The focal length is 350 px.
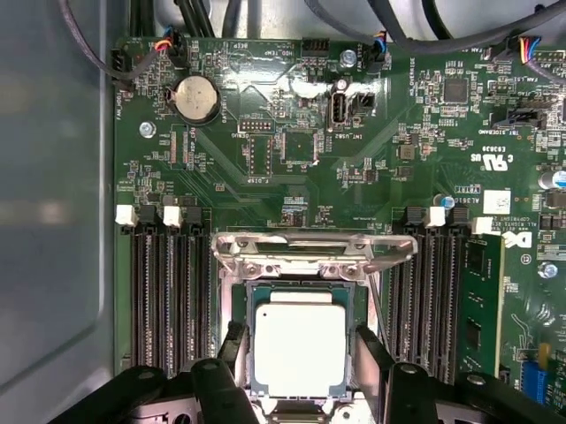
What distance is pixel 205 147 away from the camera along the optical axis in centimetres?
16.9

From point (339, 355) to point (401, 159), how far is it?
99 millimetres

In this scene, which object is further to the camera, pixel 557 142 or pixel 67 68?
pixel 557 142

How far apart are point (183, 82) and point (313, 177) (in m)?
0.075

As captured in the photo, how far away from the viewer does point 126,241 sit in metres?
0.169

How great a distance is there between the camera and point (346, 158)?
0.555ft

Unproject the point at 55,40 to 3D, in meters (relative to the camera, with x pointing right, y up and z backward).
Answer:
(-0.082, 0.065, -0.126)

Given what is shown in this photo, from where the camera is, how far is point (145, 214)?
152 mm

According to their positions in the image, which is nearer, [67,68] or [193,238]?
[67,68]

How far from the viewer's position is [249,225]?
0.170 m

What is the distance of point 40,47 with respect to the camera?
11.8 centimetres

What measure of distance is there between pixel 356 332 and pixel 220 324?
0.067 m

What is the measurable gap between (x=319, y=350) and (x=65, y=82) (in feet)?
0.512

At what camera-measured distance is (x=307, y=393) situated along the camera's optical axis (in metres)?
0.168

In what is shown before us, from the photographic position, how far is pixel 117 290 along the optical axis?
0.170m

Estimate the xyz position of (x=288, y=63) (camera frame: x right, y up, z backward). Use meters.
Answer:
(0.004, 0.075, -0.167)

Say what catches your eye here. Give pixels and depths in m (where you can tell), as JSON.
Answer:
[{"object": "motherboard", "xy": [292, 150], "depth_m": 0.169}, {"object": "cpu", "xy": [300, 349], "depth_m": 0.165}, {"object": "socket", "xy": [246, 354]}]
